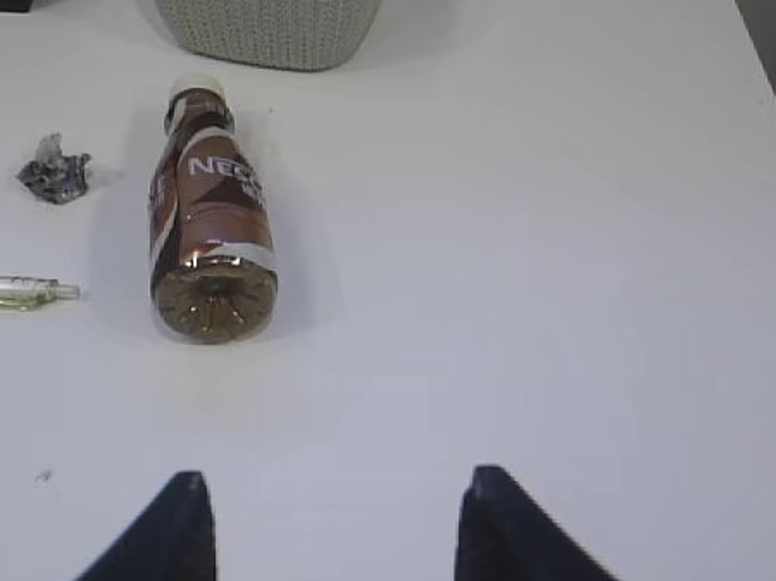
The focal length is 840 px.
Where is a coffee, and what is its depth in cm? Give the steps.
Location: (209, 216)
Opposite edges: (149, 216), (266, 216)
Size in the image = 266 - 149 = 117 px
Physical size: about 5.5 cm
Depth = focal length * physical size / size in the image = 840 * 5.5 / 117 = 39.5 cm
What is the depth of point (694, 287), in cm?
44.4
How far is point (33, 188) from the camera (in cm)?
45.6
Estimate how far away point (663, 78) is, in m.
0.56
